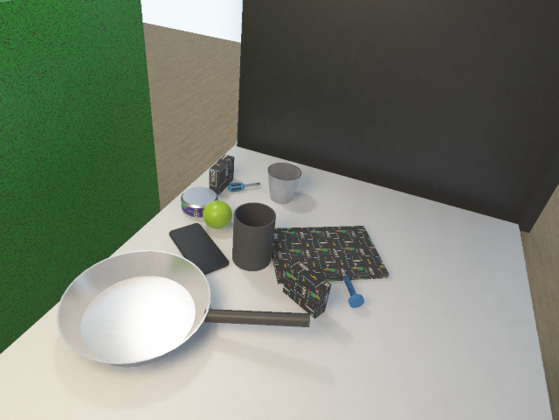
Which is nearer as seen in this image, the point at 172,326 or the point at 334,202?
the point at 172,326

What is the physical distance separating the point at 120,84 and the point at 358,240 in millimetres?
779

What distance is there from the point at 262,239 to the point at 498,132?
2.136 feet

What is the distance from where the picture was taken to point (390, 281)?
2.714ft

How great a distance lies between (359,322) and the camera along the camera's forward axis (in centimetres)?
73.4

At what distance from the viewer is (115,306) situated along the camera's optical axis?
70.4 cm

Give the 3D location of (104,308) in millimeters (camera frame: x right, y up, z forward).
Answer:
(-302, -170, 699)

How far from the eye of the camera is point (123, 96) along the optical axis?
3.786ft

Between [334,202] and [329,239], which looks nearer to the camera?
[329,239]

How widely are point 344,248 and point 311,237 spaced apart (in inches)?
2.99

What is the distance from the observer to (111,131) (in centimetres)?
114.8

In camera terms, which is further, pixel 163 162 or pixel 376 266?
pixel 163 162

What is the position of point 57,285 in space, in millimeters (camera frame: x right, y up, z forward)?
(-617, -210, 1123)

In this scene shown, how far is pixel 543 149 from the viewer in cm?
96.6

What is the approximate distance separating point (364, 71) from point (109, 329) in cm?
81.8

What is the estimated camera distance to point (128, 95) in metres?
1.174

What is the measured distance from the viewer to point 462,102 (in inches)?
38.50
